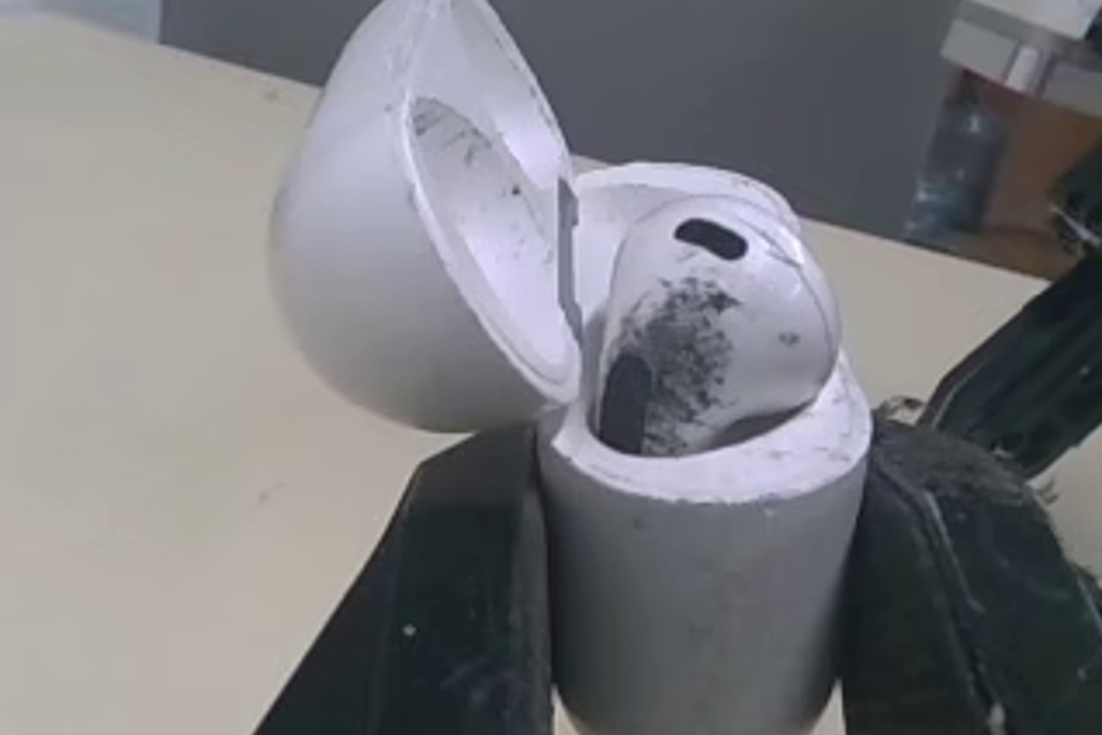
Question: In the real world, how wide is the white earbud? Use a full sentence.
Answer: The real width of the white earbud is roughly 0.014 m.

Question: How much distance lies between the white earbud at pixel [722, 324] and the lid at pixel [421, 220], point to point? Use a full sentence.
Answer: The straight-line distance between the white earbud at pixel [722, 324] and the lid at pixel [421, 220] is 0.019 m.

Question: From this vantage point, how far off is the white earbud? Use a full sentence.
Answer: As far as I can tell, the white earbud is 0.080 m from the camera.

